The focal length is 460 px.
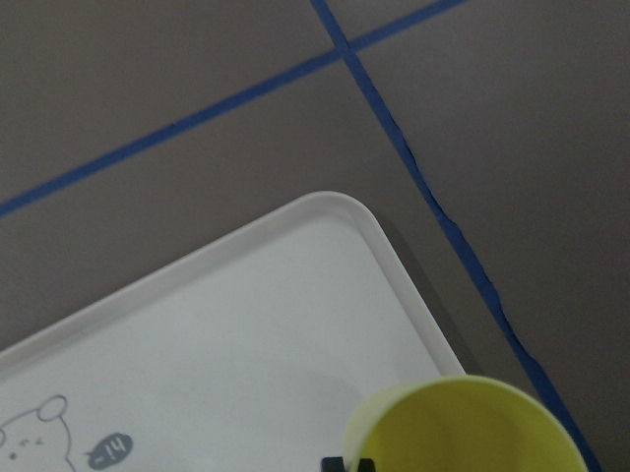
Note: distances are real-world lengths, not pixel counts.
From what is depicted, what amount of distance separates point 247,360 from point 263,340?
1.6 centimetres

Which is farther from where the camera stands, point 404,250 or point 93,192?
point 93,192

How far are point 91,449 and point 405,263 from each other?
23.4 cm

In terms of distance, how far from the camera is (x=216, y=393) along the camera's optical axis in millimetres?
291

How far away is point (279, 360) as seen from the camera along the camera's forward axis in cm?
29.4

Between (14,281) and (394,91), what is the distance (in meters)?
0.309

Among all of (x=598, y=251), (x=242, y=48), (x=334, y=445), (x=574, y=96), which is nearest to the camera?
(x=334, y=445)

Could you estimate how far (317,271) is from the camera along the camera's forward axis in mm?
308

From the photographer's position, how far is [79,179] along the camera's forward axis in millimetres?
344

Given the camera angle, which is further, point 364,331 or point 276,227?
point 276,227

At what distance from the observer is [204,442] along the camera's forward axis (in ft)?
0.931

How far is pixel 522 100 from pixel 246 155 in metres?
0.206

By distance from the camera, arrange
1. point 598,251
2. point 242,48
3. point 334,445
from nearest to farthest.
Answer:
point 334,445
point 598,251
point 242,48

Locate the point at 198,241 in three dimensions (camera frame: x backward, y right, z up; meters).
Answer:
(-0.324, -0.083, -0.002)

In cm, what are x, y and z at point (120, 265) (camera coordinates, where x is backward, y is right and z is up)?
(-32.3, -13.8, -1.9)

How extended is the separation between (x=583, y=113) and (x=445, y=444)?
251mm

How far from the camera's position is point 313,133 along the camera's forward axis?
1.117 ft

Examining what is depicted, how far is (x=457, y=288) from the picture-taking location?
11.83 inches

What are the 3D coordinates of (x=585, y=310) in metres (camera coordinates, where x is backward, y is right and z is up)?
(-0.291, 0.171, -0.046)

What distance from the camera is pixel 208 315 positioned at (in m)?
0.305

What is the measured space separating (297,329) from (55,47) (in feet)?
1.025

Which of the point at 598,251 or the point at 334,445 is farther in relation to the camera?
the point at 598,251

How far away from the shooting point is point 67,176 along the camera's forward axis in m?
0.345
